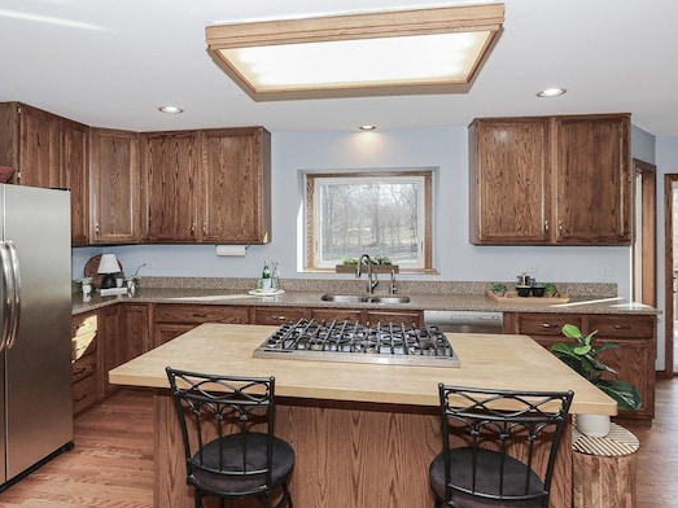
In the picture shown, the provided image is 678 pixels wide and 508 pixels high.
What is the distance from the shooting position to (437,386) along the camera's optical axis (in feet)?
5.06

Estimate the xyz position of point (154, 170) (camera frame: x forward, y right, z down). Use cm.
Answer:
(404, -168, -76)

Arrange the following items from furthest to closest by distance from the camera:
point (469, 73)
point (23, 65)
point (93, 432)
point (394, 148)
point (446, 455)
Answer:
1. point (394, 148)
2. point (93, 432)
3. point (23, 65)
4. point (469, 73)
5. point (446, 455)

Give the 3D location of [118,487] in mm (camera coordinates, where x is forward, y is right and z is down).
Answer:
(2478, -1229, 1307)

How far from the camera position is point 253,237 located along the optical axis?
3.91m

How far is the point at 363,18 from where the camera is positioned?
155 cm

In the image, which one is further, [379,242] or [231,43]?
[379,242]

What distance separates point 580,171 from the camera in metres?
3.42

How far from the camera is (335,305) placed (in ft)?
11.3

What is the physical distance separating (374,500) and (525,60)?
2334 mm

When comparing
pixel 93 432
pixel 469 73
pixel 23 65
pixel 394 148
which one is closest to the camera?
pixel 469 73

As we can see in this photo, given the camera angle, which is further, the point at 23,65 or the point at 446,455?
the point at 23,65

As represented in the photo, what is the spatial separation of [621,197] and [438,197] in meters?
1.44

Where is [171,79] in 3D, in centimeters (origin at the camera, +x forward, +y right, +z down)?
(270, -102, -107)

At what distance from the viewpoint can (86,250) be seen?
14.0 feet

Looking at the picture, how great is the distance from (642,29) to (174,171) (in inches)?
139

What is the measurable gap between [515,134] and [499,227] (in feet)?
2.49

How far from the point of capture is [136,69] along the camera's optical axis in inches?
100.0

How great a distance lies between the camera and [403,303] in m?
3.45

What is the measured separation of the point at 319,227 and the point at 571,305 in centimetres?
231

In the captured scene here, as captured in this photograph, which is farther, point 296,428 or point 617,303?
point 617,303

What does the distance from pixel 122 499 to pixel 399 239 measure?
9.58 feet

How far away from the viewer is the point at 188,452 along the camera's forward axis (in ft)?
5.34
